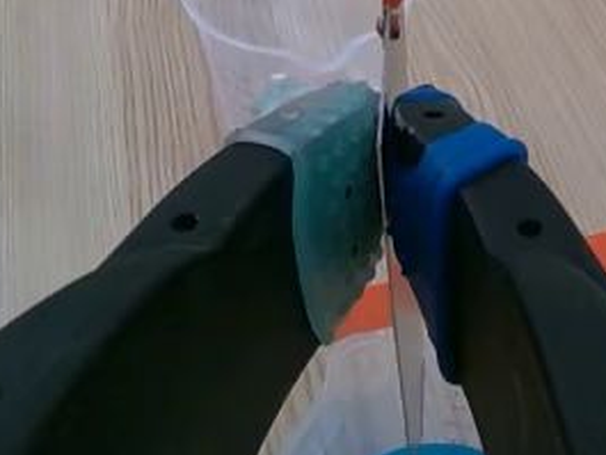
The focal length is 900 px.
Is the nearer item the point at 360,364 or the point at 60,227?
the point at 360,364

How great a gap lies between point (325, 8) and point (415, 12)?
0.073m

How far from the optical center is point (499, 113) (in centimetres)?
41.8

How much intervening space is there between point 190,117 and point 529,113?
0.521 ft

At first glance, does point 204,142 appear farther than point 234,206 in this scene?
Yes

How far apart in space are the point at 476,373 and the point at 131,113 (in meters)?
0.356

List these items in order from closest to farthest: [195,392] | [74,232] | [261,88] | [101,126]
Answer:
1. [195,392]
2. [261,88]
3. [74,232]
4. [101,126]

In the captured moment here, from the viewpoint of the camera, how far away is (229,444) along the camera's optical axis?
9.8 cm

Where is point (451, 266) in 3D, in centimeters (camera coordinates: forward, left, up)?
(10.4, -1.7, -0.4)

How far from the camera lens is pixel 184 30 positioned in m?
0.461

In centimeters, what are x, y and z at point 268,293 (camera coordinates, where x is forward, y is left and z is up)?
(10.1, 0.3, -0.7)

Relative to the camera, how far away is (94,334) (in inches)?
3.04

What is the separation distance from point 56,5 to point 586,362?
1.482ft

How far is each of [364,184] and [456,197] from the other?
0.082 ft

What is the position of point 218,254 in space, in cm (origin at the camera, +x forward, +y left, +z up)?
(8.9, 0.8, -0.2)

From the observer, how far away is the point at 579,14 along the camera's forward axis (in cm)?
45.2

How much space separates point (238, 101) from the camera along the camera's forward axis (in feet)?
1.196

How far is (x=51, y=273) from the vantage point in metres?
0.386

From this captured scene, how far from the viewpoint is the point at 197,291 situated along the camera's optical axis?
87 mm

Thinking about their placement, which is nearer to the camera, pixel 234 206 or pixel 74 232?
pixel 234 206

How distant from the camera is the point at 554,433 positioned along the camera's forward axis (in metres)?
0.067

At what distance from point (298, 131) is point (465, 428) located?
9.74 inches

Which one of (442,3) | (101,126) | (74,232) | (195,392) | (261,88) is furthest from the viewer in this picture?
(442,3)
